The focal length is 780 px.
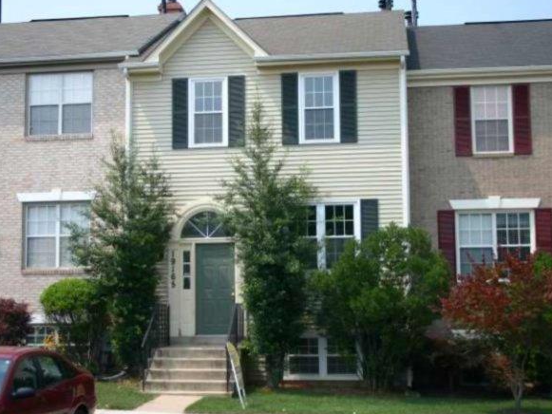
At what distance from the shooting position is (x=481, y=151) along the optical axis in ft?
57.8

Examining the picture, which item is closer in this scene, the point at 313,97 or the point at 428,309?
the point at 428,309

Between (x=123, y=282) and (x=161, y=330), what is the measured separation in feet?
4.77

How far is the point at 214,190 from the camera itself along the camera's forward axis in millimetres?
17349

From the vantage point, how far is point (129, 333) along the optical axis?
52.7ft

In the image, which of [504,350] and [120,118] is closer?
[504,350]

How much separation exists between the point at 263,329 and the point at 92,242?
14.0ft

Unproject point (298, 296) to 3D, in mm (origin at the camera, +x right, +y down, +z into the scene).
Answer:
(455, 1796, 15505)

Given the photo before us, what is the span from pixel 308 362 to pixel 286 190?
3.92 meters

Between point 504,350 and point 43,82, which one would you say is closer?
point 504,350

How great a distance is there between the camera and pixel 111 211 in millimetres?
16360

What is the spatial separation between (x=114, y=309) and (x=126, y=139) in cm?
403

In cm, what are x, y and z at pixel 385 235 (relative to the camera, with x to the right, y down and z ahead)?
(214, 57, 1525)

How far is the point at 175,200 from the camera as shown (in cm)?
1743

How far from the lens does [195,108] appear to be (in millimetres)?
17752

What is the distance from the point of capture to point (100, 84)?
1830cm

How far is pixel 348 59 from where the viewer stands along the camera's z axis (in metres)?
17.3

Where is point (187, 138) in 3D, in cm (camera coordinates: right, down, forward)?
(-201, -157, 1761)

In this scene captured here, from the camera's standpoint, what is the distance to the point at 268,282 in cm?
1514

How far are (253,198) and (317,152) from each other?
2461 mm

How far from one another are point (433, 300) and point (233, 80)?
6.79 metres
